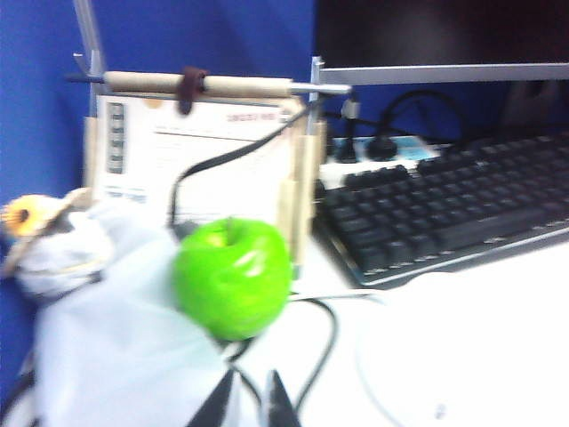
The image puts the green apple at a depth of 24.0 cm.
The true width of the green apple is 7.7 cm.
